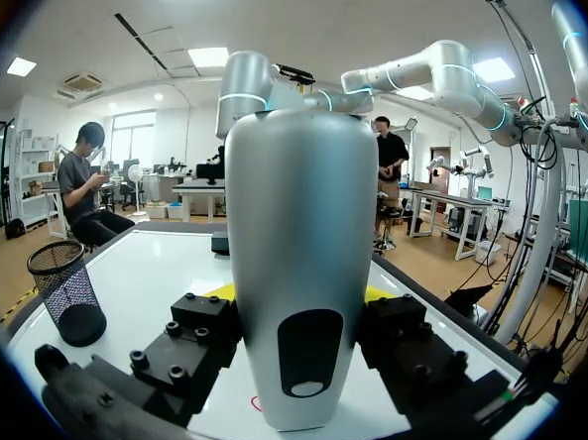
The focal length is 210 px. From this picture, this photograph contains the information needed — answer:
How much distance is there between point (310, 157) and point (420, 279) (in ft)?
7.103

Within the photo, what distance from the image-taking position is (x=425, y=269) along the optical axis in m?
1.932

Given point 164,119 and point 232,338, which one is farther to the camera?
point 164,119

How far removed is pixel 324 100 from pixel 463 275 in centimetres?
231.8

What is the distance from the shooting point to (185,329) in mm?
70

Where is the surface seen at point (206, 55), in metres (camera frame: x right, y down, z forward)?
(-1.298, -2.350, 2.127)

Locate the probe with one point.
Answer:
[299,275]

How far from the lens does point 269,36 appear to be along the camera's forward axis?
1833 millimetres

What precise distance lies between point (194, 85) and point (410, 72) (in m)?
4.156

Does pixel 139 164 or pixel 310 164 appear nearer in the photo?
pixel 310 164

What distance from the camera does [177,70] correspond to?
97.75 inches

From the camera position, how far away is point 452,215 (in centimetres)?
294.9

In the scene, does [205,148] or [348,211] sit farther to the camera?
[205,148]

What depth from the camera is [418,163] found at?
4.940 meters

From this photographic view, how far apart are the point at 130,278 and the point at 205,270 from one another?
0.140m

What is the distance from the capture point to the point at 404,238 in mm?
2998

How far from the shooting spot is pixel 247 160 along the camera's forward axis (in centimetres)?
6.6

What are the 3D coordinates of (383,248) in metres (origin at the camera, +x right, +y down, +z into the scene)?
(1.154, 0.378, 2.538)
